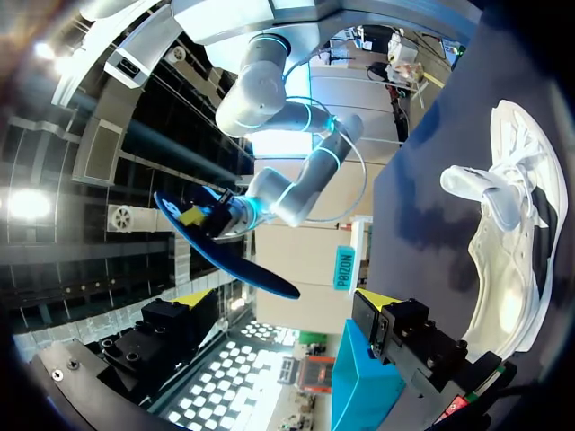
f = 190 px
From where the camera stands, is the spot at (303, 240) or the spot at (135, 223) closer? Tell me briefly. Going with the spot at (303, 240).
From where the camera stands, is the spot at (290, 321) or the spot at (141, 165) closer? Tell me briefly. Going with the spot at (290, 321).
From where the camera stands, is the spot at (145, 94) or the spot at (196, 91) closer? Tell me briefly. Going with the spot at (145, 94).
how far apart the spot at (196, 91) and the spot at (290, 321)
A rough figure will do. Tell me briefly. ~612 cm
